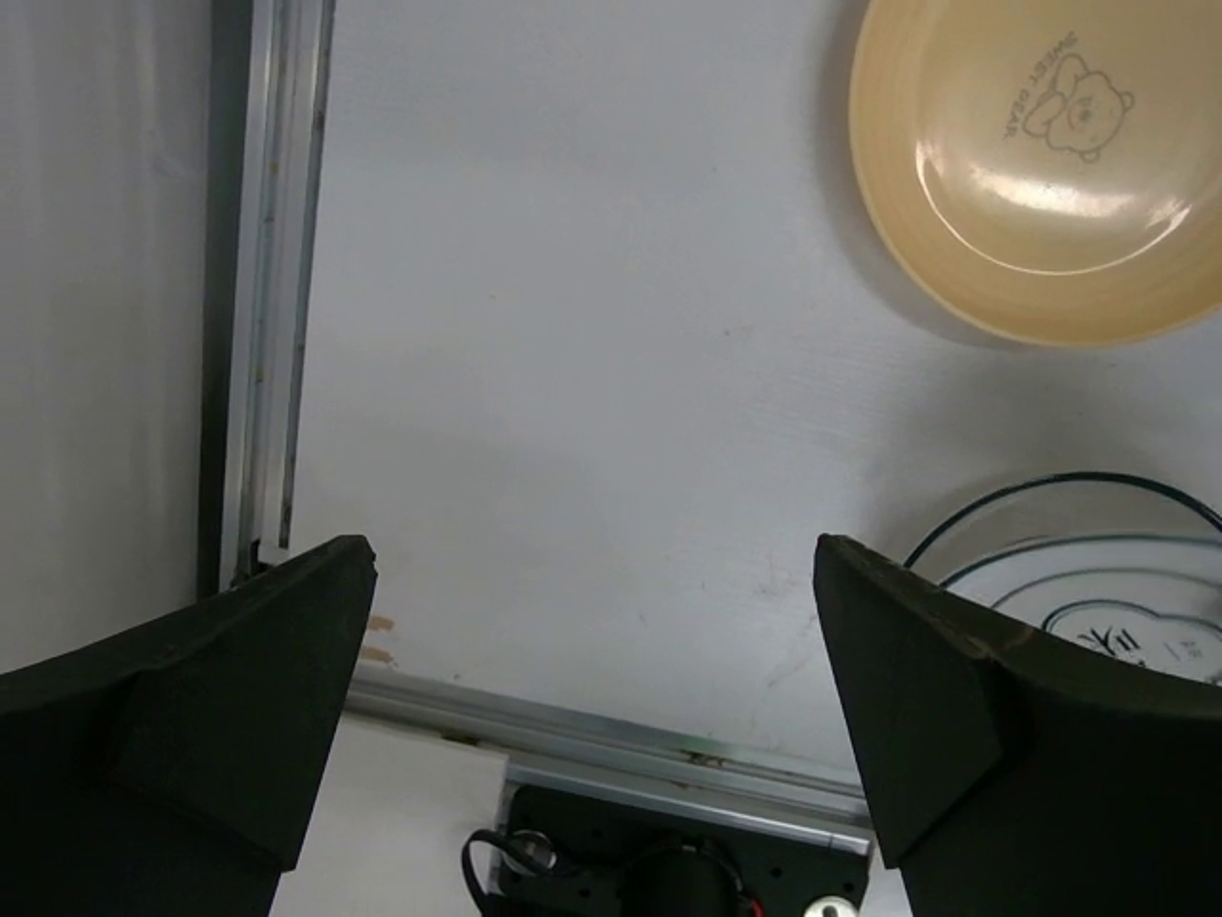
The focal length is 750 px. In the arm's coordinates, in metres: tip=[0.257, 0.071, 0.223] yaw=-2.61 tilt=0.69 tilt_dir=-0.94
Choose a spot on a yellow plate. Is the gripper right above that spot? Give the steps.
Yellow plate: pixel (1037, 138)
Spot straight below the gripper: (642, 414)
Error right in the image: about 0.168 m
Error up in the image: about 0.118 m
Image right, in the arm's axes = (cos(yaw), sin(yaw)) = (cos(-2.61), sin(-2.61)) = (-0.862, -0.507)
Image up, in the arm's axes = (-sin(yaw), cos(yaw)) = (0.507, -0.862)
Move = error right * image right + error up * image up = 0.168 * (-0.862, -0.507) + 0.118 * (0.507, -0.862) = (-0.085, -0.187) m
Goal = tip + move = (0.257, 0.071) + (-0.085, -0.187) = (0.172, -0.116) m
Length of the move = sqrt((-0.085)^2 + (-0.187)^2) = 0.205 m
Lined up (within 0.02 m)? 0.205 >= 0.02, so no
